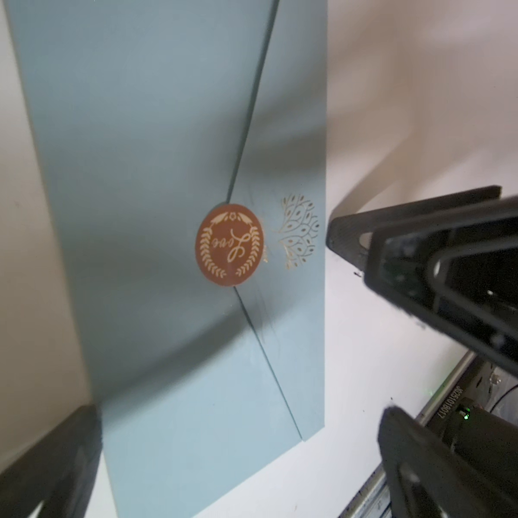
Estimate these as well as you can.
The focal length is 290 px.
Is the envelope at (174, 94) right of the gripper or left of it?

left

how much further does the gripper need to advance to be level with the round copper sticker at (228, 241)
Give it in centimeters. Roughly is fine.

~4 centimeters

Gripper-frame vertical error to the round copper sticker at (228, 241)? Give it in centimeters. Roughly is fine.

up: 4 centimeters

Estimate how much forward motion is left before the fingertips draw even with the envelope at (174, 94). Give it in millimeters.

~42 millimeters

